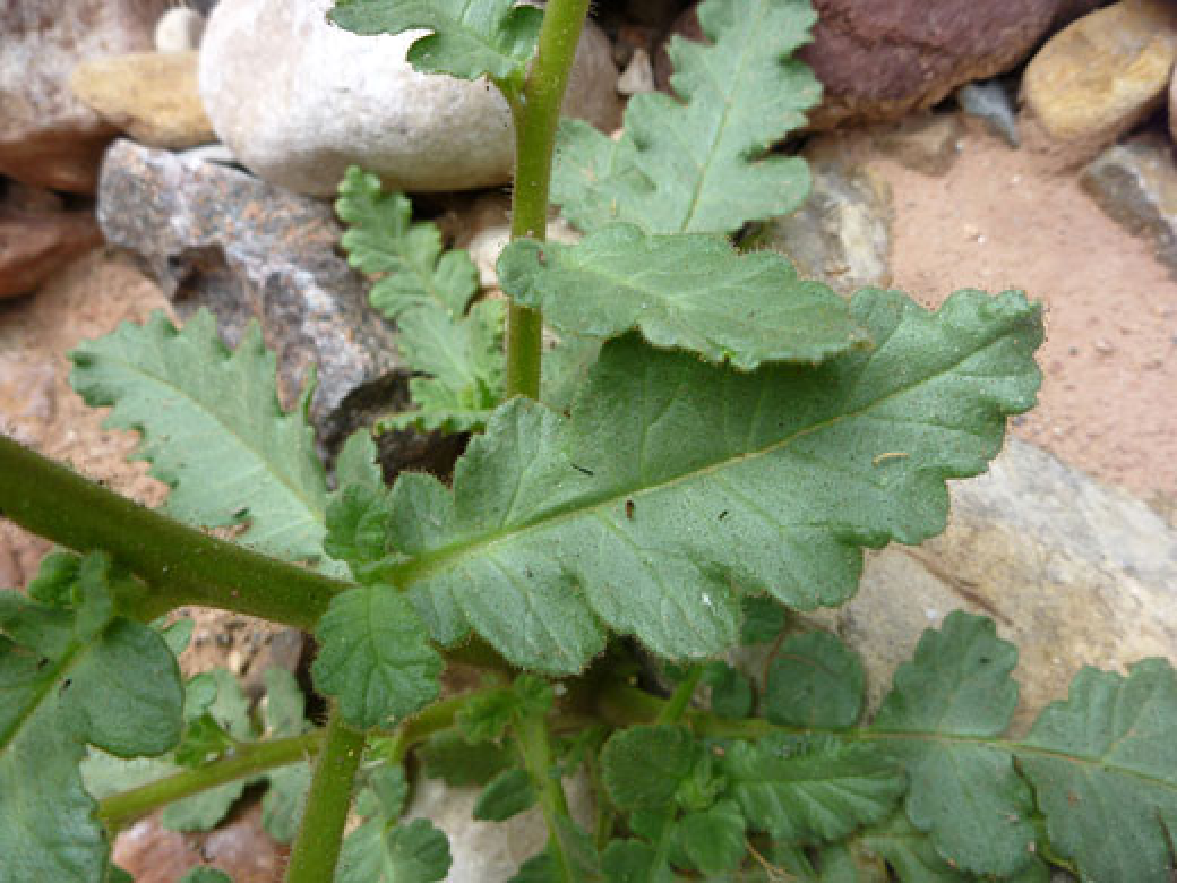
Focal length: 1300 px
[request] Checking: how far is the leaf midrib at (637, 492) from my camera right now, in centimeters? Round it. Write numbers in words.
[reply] Fifteen centimetres.
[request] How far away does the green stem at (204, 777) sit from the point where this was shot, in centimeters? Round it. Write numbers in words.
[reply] Nineteen centimetres.
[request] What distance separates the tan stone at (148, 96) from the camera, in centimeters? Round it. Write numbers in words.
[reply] Twenty-eight centimetres.
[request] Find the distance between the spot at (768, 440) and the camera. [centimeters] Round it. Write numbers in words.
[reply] Fifteen centimetres.
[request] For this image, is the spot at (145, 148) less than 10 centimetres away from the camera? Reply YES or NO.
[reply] NO.
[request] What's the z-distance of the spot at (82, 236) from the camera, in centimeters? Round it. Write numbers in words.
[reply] Thirty-one centimetres.
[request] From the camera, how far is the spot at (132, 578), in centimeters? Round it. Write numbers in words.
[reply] Fourteen centimetres.
